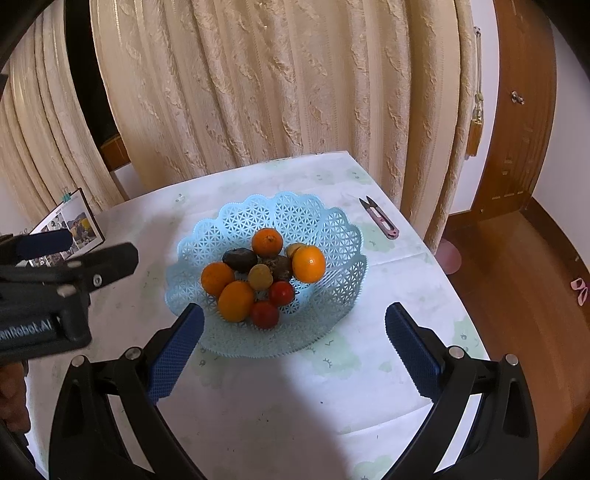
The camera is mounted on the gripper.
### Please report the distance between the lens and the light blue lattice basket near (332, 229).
Approx. 26 cm

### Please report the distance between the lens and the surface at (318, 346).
Approx. 20 cm

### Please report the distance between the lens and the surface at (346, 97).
Approx. 58 cm

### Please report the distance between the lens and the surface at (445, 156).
Approx. 65 cm

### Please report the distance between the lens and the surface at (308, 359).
Approx. 19 cm

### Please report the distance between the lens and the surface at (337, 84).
Approx. 56 cm

